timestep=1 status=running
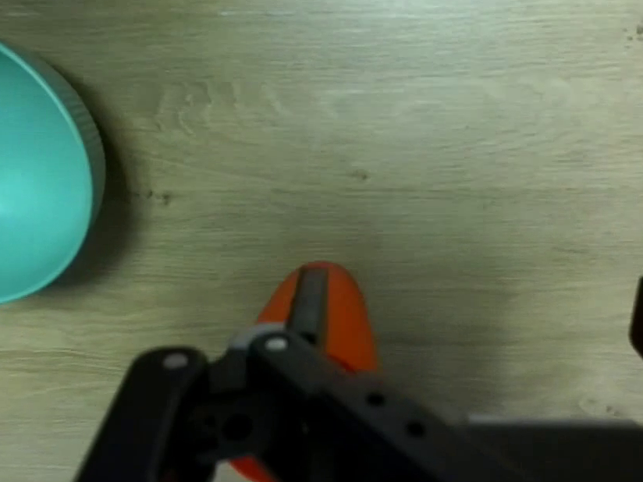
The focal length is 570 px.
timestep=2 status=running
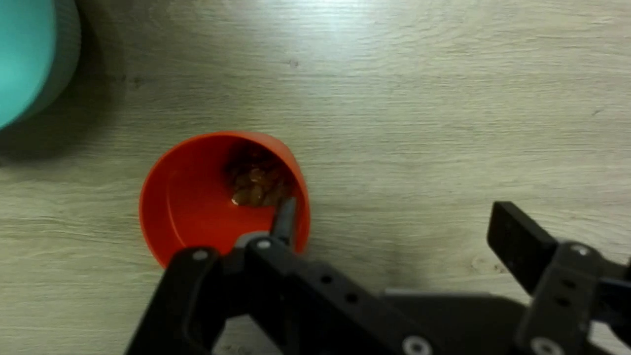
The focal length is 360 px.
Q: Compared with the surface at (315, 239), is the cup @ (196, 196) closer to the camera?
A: yes
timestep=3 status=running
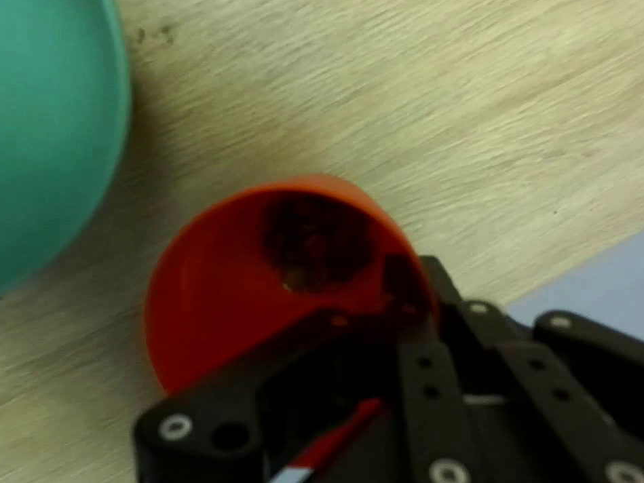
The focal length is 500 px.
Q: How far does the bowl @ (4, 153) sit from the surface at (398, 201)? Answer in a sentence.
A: They're about 0.193m apart.
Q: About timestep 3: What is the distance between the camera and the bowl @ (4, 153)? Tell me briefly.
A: Depth: 0.186m.
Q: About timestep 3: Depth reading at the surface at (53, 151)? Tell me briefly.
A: 0.184m.
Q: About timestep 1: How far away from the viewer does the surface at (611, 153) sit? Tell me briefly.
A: Estimated at 0.338m.
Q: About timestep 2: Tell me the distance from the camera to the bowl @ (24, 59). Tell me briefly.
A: Looks like 0.270m.
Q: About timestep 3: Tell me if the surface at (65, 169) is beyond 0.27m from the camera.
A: no
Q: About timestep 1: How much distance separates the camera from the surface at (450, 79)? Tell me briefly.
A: Close to 0.328m.
